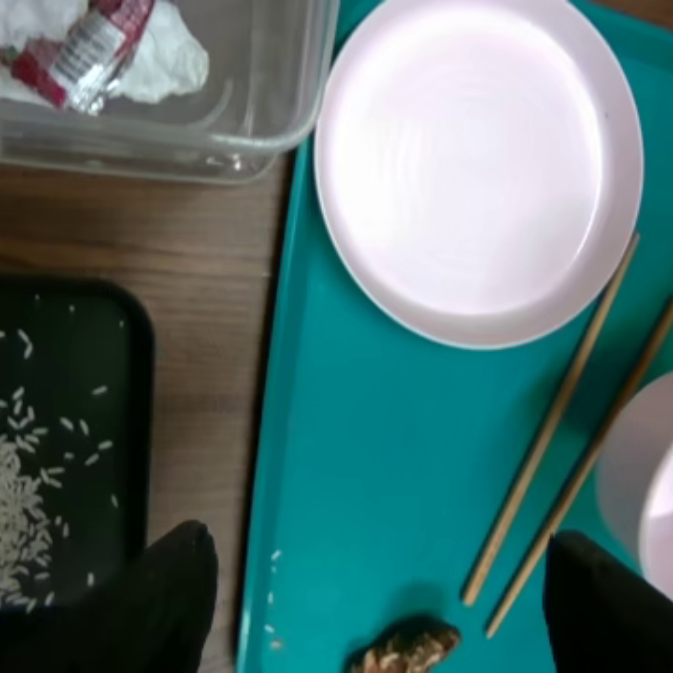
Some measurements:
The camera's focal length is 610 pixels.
Query: Is the gripper going to be short of the black tray at column 85, row 320 even after moving 10 centimetres in the direction it points? (yes/no)
Result: Yes
Query: Where does the black tray at column 85, row 320 sit, left or right, with respect to the gripper?
Result: left
Query: The distance from the gripper fingertips to the teal tray at column 400, row 421 is what in centimeters?
Result: 23.5
